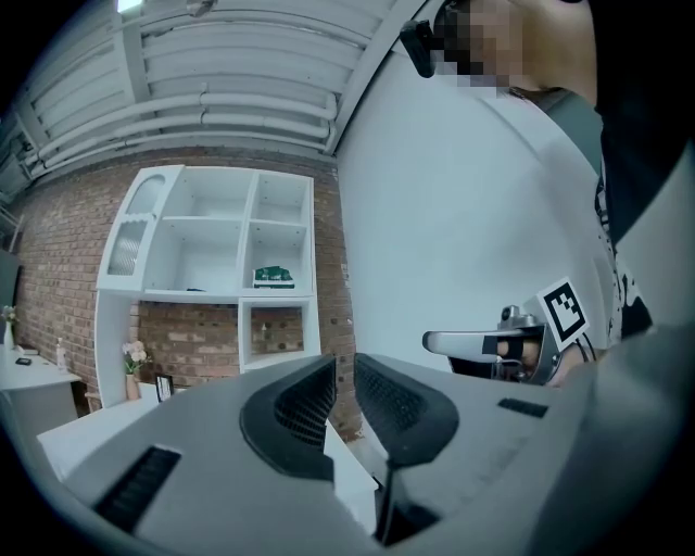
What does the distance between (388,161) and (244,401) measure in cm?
98.0

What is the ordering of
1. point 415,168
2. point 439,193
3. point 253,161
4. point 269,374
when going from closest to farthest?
point 269,374 < point 439,193 < point 415,168 < point 253,161

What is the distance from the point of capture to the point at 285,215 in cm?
95.1

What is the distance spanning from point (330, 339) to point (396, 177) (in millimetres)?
939

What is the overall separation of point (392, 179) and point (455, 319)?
26.44 inches

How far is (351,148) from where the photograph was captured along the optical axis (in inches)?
44.96

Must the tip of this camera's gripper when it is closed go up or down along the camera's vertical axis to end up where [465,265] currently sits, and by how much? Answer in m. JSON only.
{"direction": "up", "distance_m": 0.083}

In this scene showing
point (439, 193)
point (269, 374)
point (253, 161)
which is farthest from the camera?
point (253, 161)

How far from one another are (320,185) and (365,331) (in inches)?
46.07

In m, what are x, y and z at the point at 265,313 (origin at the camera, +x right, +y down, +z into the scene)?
(-0.444, 0.205, 0.823)

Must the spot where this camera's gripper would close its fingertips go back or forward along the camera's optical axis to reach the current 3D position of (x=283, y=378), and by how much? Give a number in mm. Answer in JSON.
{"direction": "back", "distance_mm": 39}

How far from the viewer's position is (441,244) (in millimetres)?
495

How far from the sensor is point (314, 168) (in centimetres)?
127.6

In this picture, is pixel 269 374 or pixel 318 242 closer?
pixel 269 374

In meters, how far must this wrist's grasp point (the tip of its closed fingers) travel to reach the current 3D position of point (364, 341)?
0.866

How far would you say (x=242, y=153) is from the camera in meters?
1.026

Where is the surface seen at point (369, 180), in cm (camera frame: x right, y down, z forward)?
(13.4, -56.9, 89.7)

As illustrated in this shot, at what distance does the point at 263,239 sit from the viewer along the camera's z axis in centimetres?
76.5

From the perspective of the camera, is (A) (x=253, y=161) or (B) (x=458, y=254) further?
(A) (x=253, y=161)

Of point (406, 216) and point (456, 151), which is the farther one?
point (406, 216)

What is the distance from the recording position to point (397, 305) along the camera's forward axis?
0.679 m

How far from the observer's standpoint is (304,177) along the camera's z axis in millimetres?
802

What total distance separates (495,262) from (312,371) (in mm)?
482

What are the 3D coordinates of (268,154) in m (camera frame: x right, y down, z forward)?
(-0.667, -1.028, 1.127)

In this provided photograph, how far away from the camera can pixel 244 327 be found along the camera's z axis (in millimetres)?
549

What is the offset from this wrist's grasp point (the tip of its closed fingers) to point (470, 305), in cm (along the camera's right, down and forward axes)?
(34.3, 3.3, 28.9)

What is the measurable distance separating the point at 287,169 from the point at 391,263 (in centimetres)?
114.2
